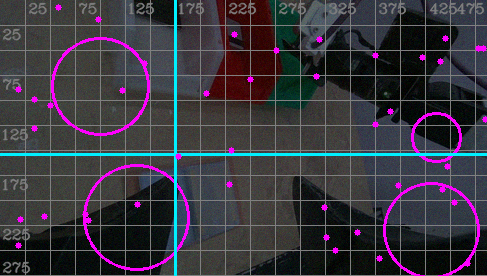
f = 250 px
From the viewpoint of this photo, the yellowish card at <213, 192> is 33.4cm away.
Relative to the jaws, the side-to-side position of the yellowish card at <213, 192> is 3.7cm left.
